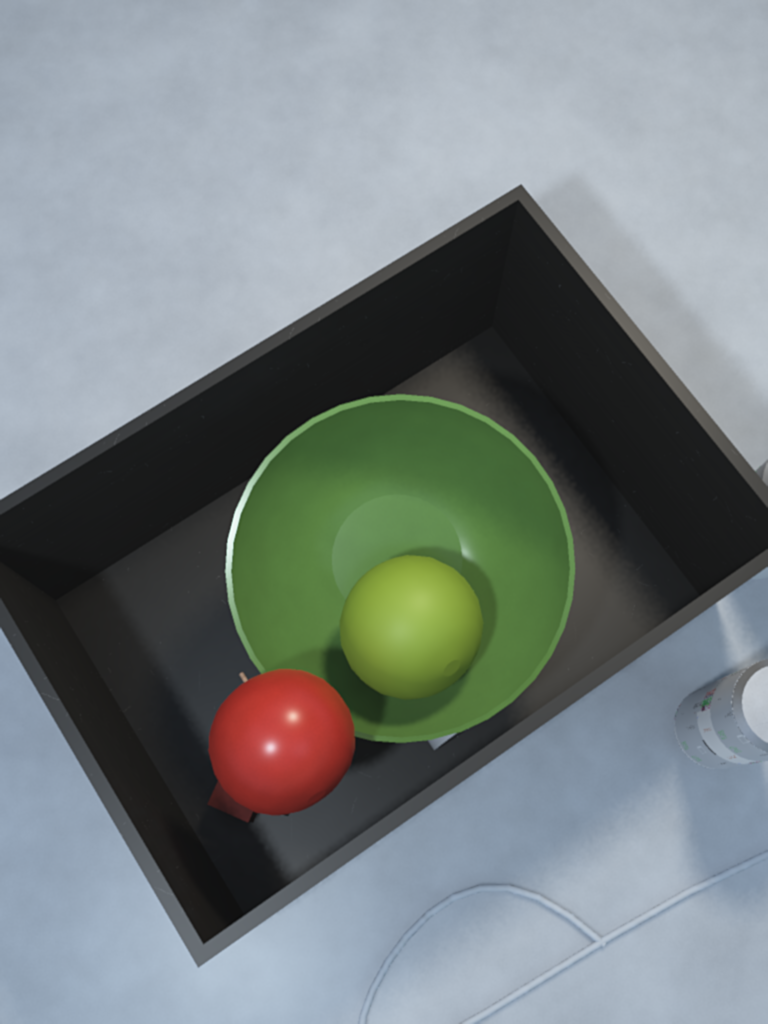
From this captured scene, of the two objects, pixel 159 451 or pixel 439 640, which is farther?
pixel 159 451

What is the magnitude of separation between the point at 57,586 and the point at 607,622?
0.37 meters

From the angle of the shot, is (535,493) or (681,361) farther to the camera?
(681,361)

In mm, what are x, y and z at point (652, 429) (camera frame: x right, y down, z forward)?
(162, -50, 655)

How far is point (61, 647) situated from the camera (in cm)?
65.1

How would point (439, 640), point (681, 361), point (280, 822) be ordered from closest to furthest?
point (439, 640) → point (280, 822) → point (681, 361)

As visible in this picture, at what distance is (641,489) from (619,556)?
5.2cm

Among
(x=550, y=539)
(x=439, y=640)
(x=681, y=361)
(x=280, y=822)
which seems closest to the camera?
(x=439, y=640)

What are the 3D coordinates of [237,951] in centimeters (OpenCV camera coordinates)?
(-9.2, 27.5, 68.0)

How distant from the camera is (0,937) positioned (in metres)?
0.68

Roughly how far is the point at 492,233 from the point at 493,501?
0.532 ft

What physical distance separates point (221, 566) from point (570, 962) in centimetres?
33.9

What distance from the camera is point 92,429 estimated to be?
779 millimetres

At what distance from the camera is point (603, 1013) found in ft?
2.20

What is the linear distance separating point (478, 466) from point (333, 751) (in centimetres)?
19.2

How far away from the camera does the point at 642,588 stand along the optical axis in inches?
29.20

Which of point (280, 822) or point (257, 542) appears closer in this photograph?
point (257, 542)

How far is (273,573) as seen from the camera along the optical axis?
0.64 metres

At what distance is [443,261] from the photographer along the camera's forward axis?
64.8 centimetres

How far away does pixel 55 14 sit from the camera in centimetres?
88.0

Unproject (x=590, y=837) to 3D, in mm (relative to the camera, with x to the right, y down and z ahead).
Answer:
(133, 209, 699)

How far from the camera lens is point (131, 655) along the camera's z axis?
2.394 ft

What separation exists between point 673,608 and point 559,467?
124mm
